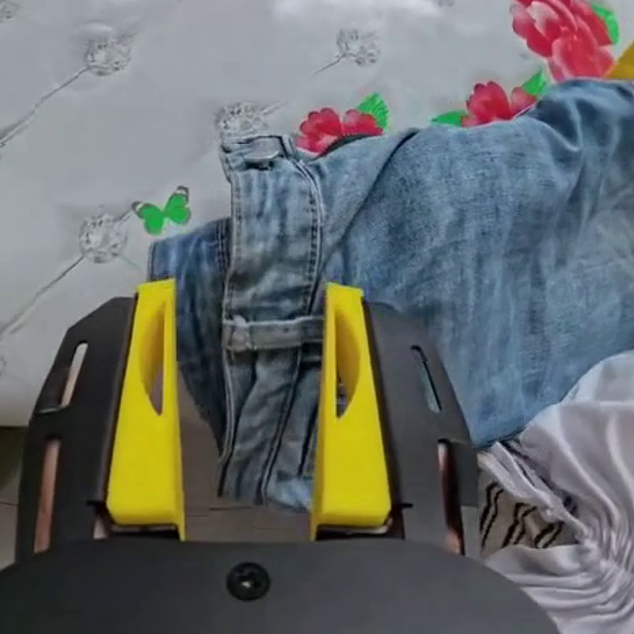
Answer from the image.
Compare the depth of the spot at pixel (65, 317) and the spot at pixel (378, 84); which is closer to the camera?
The spot at pixel (65, 317).
I'd like the distance from the camera to the spot at pixel (323, 42).
26.9 centimetres.
Judge whether the spot at pixel (336, 500) lies more than 20 centimetres away from the camera.
No.
Need the closer of the spot at pixel (98, 489) and the spot at pixel (215, 141) to the camera.
The spot at pixel (98, 489).
Compute the depth of the spot at pixel (326, 124) in camera coordinates.
27.4 centimetres.
If you stretched a string from the spot at pixel (215, 141) straight to the spot at pixel (323, 42), how long would it be?
13.1 centimetres.
How far from the spot at pixel (98, 489) is the spot at pixel (378, 84)?
33.1 centimetres.
